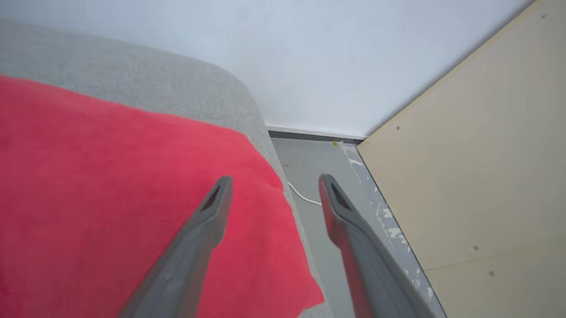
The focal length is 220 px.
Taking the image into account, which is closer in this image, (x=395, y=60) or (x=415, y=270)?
(x=395, y=60)

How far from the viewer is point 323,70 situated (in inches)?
24.14

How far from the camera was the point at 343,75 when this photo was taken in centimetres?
65.3

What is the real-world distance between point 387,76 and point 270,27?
45.2cm

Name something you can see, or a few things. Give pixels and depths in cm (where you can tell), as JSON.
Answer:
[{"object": "beige panel", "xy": [477, 154], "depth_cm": 71.5}, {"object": "red garment", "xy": [110, 199]}, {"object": "white cable", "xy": [303, 197]}, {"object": "pale wall", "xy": [332, 53], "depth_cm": 57.2}]

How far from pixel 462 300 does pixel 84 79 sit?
113.9cm

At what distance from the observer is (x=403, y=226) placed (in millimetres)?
898

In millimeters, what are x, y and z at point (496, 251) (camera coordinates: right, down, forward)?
(693, 250, 678)

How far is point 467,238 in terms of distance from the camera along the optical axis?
741 millimetres

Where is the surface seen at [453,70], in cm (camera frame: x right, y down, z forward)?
(61.0, -37.5, 76.0)

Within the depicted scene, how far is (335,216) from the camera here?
88 millimetres

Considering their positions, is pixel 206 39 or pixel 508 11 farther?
pixel 508 11

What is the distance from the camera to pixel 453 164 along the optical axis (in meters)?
0.769

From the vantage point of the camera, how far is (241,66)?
1.708 ft

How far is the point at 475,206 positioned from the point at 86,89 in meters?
1.007

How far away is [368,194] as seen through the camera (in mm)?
927

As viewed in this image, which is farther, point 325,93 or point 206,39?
point 325,93

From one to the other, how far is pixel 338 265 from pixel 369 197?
378 millimetres
